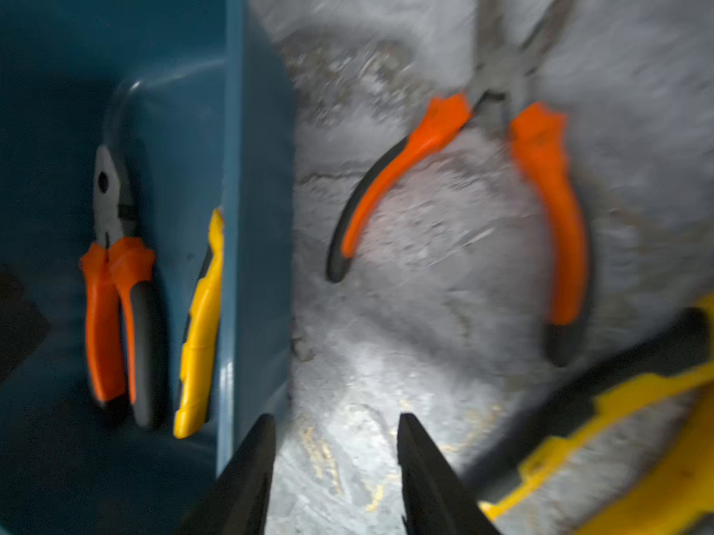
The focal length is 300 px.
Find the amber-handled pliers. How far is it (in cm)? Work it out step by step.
Location: (118, 259)
Endpoints: (86, 290), (151, 284)
Apparent size = √((151 − 86)² + (290 − 284)²) = 65 px
True size ≈ 4.2 cm
Distance from the camera = focal length × true size ÷ apparent size = 300 × 4.2 ÷ 65 = 19.4 cm
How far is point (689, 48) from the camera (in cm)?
11.1
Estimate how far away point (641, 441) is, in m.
0.11
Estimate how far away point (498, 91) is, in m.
0.13
